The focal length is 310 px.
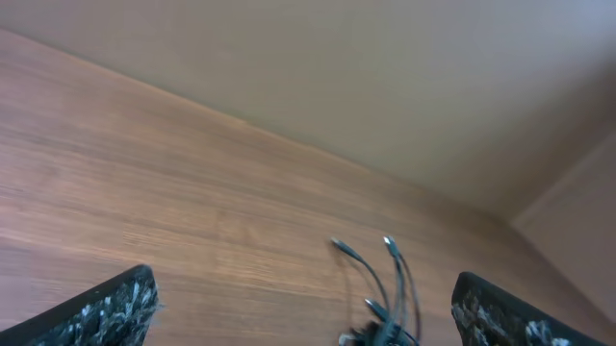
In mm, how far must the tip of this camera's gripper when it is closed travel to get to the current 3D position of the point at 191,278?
222

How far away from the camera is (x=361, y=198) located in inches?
23.30

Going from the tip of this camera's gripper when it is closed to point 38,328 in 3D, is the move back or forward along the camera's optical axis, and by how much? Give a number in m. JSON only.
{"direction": "back", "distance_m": 0.038}

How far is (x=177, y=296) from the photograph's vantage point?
0.26 meters

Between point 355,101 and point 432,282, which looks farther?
point 355,101

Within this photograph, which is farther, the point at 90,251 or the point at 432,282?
the point at 432,282

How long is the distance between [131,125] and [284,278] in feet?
0.94

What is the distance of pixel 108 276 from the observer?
246 mm

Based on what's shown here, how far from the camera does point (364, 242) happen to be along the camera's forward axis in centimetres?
47.5

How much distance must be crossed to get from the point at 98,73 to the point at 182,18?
0.16 m

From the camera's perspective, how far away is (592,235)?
809 millimetres

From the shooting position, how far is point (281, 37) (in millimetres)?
546

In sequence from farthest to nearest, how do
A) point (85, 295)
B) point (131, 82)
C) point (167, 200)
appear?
point (131, 82), point (167, 200), point (85, 295)

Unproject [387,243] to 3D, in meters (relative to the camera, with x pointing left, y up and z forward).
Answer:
(-0.128, -0.113, 0.507)

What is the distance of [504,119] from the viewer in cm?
74.7

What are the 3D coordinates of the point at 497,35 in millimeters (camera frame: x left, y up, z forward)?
(-379, 280, 621)

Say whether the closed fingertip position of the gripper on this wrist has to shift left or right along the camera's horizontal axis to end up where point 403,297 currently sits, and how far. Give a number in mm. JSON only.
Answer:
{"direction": "right", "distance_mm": 128}

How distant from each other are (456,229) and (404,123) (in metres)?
0.27

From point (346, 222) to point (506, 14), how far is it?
0.52 meters

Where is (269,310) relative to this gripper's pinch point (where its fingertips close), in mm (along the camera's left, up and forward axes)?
(37, -96, 200)

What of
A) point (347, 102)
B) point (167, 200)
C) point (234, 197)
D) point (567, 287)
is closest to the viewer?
point (167, 200)

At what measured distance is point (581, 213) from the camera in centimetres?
84.2

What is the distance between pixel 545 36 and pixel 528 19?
6.3 centimetres

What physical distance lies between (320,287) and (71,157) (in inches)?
11.84

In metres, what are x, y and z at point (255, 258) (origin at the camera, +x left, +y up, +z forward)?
(0.058, -0.092, 0.340)

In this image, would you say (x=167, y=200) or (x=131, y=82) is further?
(x=131, y=82)

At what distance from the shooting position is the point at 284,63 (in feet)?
1.88
